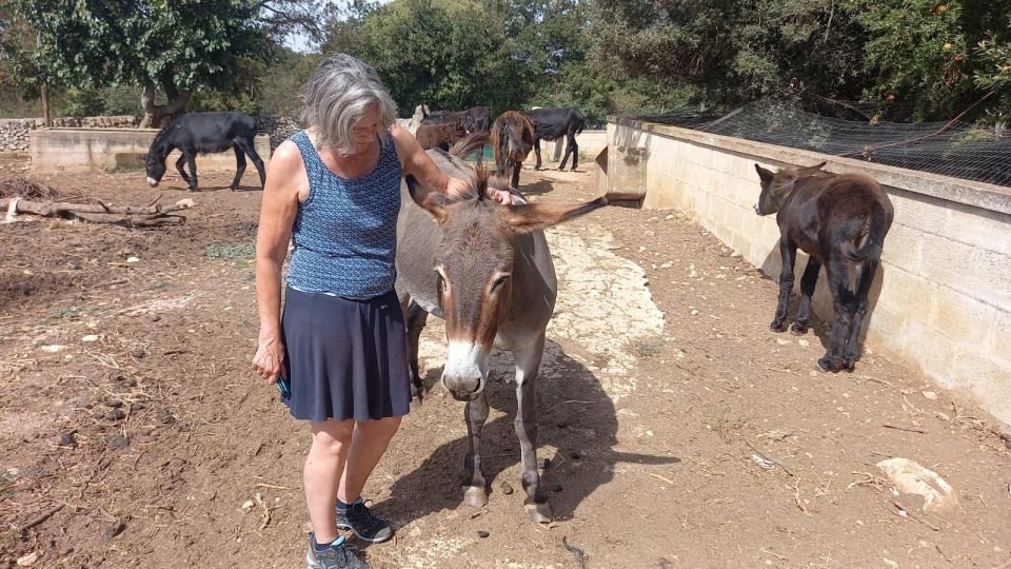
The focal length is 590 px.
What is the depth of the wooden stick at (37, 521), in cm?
279.9
